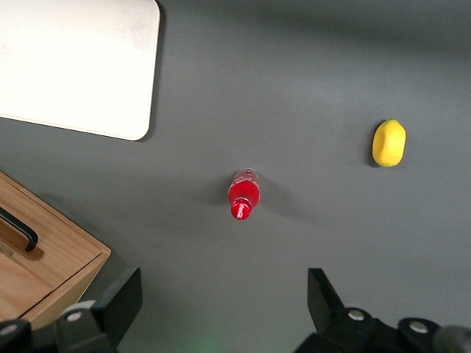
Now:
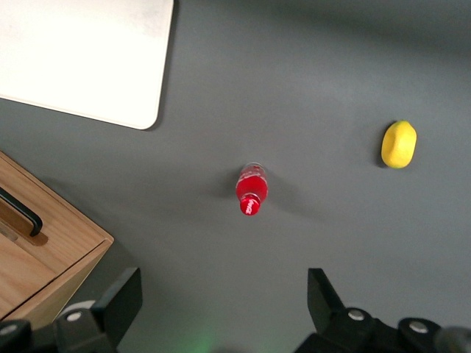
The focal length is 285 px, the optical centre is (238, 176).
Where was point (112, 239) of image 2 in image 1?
[109, 251]
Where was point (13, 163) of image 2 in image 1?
[9, 180]
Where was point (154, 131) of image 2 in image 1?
[146, 141]
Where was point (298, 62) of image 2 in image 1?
[284, 67]
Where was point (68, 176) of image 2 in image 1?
[64, 190]
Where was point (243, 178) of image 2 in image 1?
[235, 183]
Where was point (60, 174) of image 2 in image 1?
[56, 188]
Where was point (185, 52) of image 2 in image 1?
[173, 63]
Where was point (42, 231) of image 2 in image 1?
[38, 245]
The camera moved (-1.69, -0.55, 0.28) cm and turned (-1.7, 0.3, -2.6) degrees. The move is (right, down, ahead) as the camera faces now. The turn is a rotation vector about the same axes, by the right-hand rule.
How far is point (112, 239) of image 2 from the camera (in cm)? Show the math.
Same point in image 1: (109, 251)
Lens distortion: small
Corrected for the turn = (109, 251) rotated by (1.7, -0.3, 2.6) degrees = (105, 236)
Shift in x = 105 - 112 = -7 px, too small to triangulate
Depth by eye ≈ 62.7 cm
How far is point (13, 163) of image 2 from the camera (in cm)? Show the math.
Same point in image 1: (9, 180)
Lens distortion: small
Corrected for the turn = (9, 180) rotated by (1.7, -0.3, 2.6) degrees = (7, 161)
Shift in x = 7 - 13 = -6 px, too small to triangulate
Depth by eye ≈ 60.1 cm
